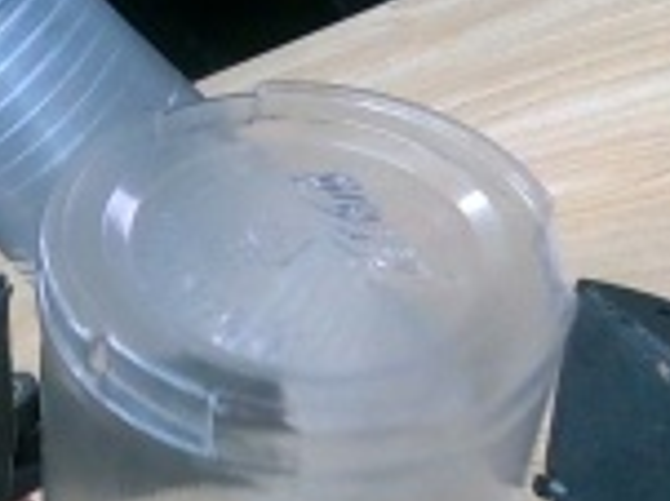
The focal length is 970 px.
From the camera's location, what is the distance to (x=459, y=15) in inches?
19.00

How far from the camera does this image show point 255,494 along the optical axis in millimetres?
100

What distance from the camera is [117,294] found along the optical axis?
4.18 inches

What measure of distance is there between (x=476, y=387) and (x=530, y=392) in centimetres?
1.7

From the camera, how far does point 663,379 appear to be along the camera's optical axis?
3.48 inches

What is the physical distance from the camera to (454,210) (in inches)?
3.86

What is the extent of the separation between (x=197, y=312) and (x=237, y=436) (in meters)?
0.02

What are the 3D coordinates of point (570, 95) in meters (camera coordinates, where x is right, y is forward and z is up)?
(0.085, 0.378, 0.057)

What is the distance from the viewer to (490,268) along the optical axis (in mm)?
94

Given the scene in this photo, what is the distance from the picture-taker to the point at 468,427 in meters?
0.11

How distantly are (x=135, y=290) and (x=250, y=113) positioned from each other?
0.03 metres

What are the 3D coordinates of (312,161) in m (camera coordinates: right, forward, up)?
(-0.003, 0.108, 0.010)

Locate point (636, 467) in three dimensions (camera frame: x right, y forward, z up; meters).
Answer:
(0.027, 0.092, -0.020)

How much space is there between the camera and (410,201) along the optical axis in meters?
0.10

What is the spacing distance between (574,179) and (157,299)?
0.834 ft

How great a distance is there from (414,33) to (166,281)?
16.22 inches

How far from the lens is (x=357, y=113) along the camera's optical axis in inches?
4.71
